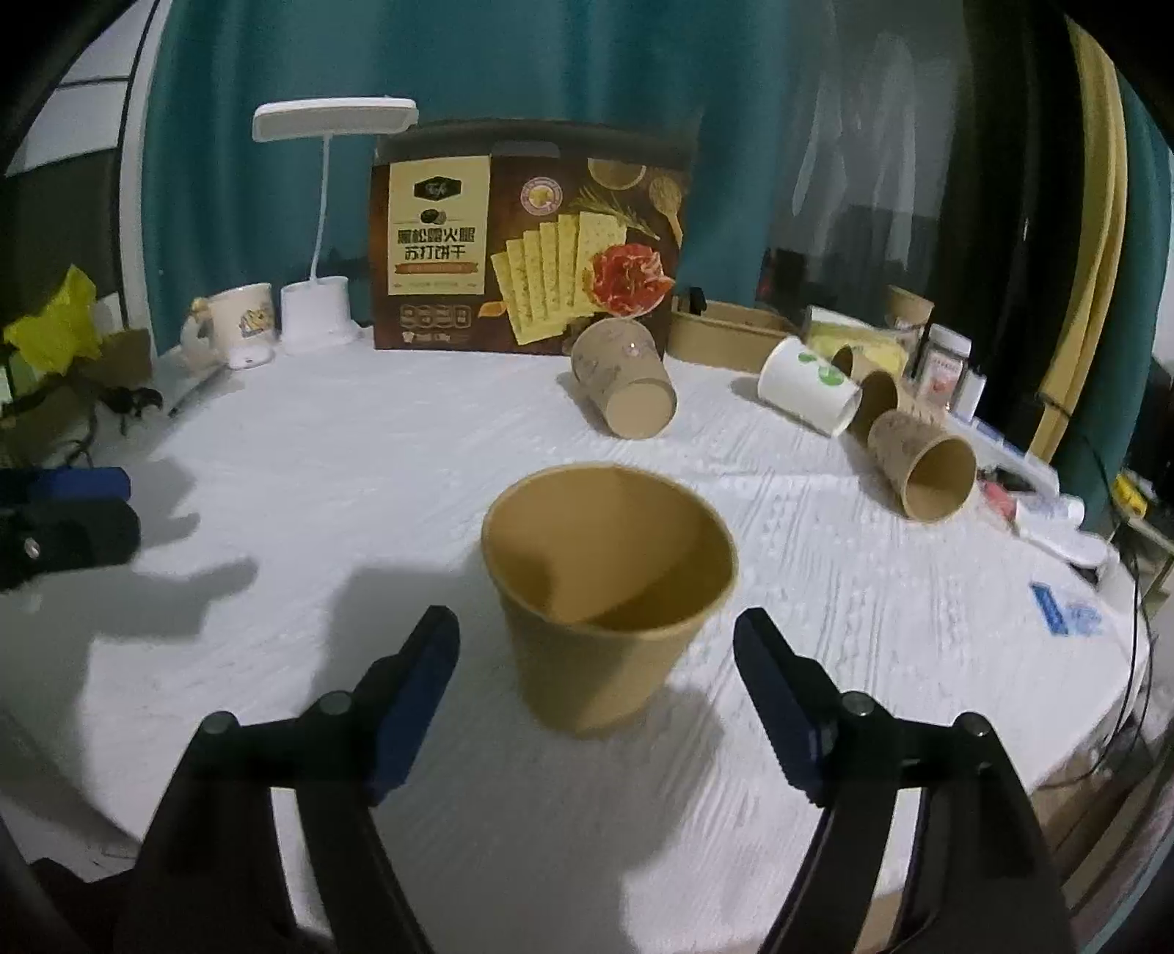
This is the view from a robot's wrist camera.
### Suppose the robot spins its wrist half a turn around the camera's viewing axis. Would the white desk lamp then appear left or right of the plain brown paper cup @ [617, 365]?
right

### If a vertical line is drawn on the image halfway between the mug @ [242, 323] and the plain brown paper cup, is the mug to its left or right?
left

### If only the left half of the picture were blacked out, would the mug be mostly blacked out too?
yes

